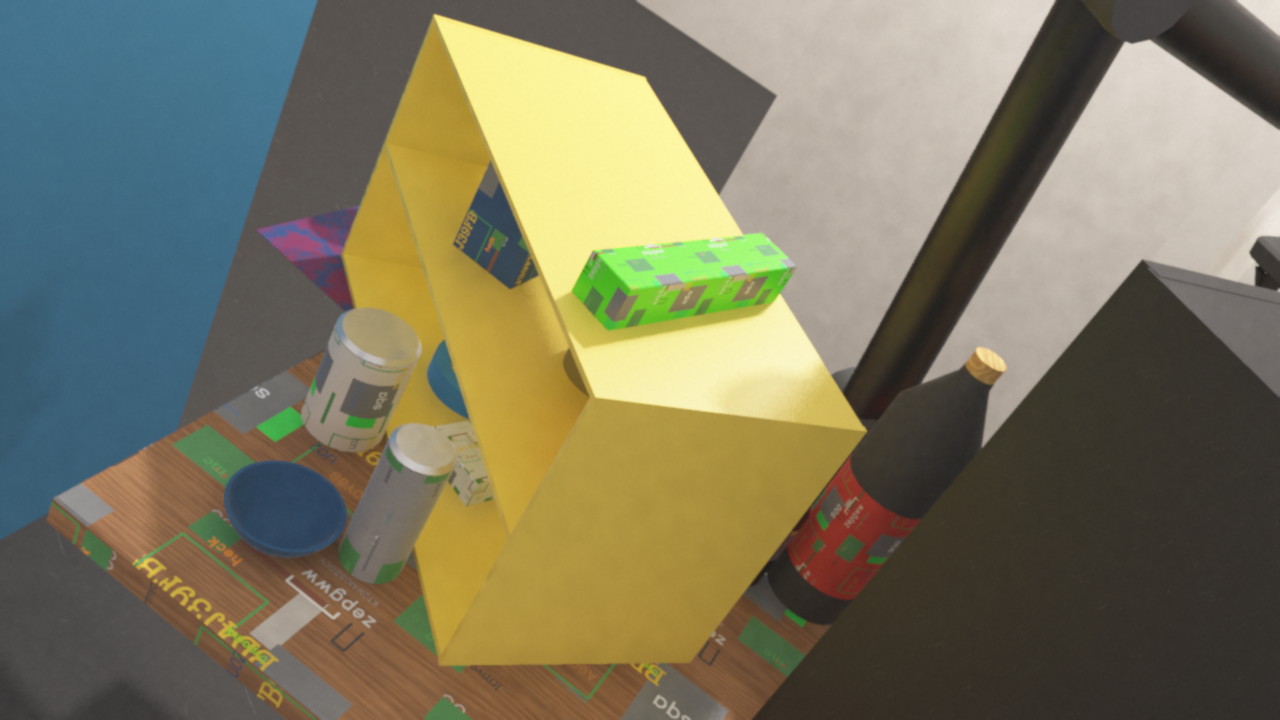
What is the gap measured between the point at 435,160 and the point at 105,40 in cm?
33.1

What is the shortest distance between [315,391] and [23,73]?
1.346 ft

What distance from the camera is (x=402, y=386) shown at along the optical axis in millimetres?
1000

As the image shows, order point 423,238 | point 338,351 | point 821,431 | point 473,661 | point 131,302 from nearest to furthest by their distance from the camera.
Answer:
point 821,431, point 473,661, point 338,351, point 423,238, point 131,302

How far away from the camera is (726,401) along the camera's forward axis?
32.00 inches

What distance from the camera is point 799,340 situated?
3.048 ft

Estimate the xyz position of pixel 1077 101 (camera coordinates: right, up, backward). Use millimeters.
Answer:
(346, 204, -931)

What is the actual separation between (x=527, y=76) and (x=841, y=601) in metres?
0.572

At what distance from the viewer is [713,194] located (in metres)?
1.068

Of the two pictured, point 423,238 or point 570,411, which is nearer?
point 570,411

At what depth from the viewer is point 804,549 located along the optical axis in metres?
1.110

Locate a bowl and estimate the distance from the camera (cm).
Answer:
[284, 508], 93.9 cm

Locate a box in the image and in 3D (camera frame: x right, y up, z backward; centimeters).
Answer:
[681,279], at (2.9, 5.7, -83.4)

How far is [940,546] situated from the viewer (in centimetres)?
83.5

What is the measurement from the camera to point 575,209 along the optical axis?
3.039 feet

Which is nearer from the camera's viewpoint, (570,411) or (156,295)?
(570,411)

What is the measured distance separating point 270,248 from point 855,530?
60.86 inches

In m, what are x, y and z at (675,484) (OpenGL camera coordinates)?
(0.025, -0.088, -0.836)

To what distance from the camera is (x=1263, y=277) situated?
54.19 inches
